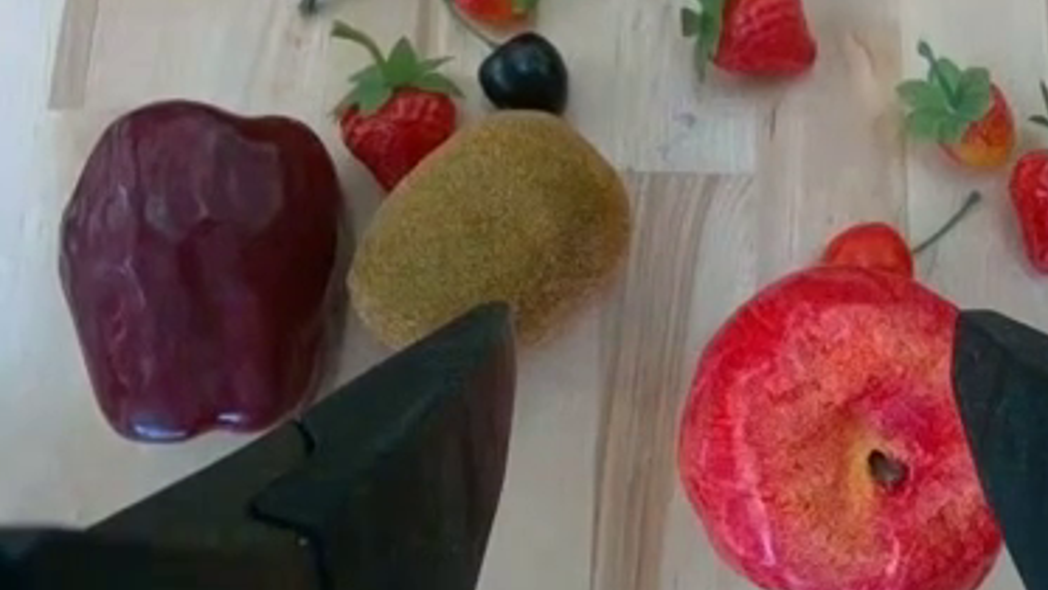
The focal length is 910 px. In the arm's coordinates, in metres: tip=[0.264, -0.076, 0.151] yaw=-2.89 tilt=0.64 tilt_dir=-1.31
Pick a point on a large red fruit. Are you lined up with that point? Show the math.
Large red fruit: at (824, 453)
Spot straight below the gripper: (706, 396)
Gap right in the image ≈ 0.024 m
Gap up in the image ≈ -0.012 m
Image right, in the arm's axes = (cos(yaw), sin(yaw)) = (cos(-2.89), sin(-2.89)) = (-0.969, -0.249)
Image up, in the arm's axes = (-sin(yaw), cos(yaw)) = (0.249, -0.969)
Move = gap right * image right + gap up * image up = 0.024 * (-0.969, -0.249) + (-0.012) * (0.249, -0.969) = (-0.026, 0.006) m
Target = tip + move = (0.264, -0.076) + (-0.026, 0.006) = (0.238, -0.070) m
Length of the move = sqrt((-0.026)^2 + 0.006^2) = 0.027 m
Lined up (within 0.02 m)? 0.027 >= 0.02, so no
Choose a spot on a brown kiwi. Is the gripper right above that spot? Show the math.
Brown kiwi: at (498, 223)
Spot straight below the gripper: (706, 396)
Gap right in the image ≈ -0.048 m
Gap up in the image ≈ 0.039 m
Image right, in the arm's axes = (cos(yaw), sin(yaw)) = (cos(-2.89), sin(-2.89)) = (-0.969, -0.249)
Image up, in the arm's axes = (-sin(yaw), cos(yaw)) = (0.249, -0.969)
Move = gap right * image right + gap up * image up = -0.048 * (-0.969, -0.249) + 0.039 * (0.249, -0.969) = (0.056, -0.026) m
Target = tip + move = (0.264, -0.076) + (0.056, -0.026) = (0.320, -0.102) m
Length of the move = sqrt(0.056^2 + (-0.026)^2) = 0.062 m
Lined up (within 0.02 m)? 0.062 >= 0.02, so no
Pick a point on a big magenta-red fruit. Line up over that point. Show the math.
Big magenta-red fruit: at (206, 209)
Spot straight below the gripper: (706, 396)
Gap right in the image ≈ -0.114 m
Gap up in the image ≈ 0.042 m
Image right, in the arm's axes = (cos(yaw), sin(yaw)) = (cos(-2.89), sin(-2.89)) = (-0.969, -0.249)
Image up, in the arm's axes = (-sin(yaw), cos(yaw)) = (0.249, -0.969)
Move = gap right * image right + gap up * image up = -0.114 * (-0.969, -0.249) + 0.042 * (0.249, -0.969) = (0.121, -0.012) m
Target = tip + move = (0.264, -0.076) + (0.121, -0.012) = (0.385, -0.088) m
Length of the move = sqrt(0.121^2 + (-0.012)^2) = 0.122 m
Lined up already (within 0.02 m)? 0.122 >= 0.02, so no
